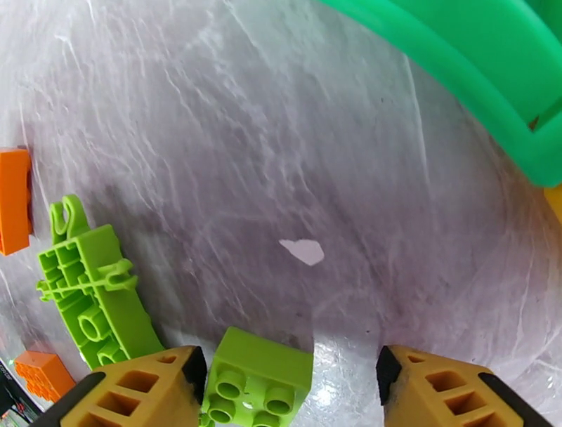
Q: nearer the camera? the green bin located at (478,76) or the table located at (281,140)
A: the green bin
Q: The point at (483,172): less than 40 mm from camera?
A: no
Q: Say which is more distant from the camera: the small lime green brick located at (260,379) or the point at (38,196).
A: the point at (38,196)
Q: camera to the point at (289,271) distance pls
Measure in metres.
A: roughly 0.09 m
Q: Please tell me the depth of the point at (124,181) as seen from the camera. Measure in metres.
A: roughly 0.09 m
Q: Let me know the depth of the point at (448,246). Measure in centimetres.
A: roughly 8 cm
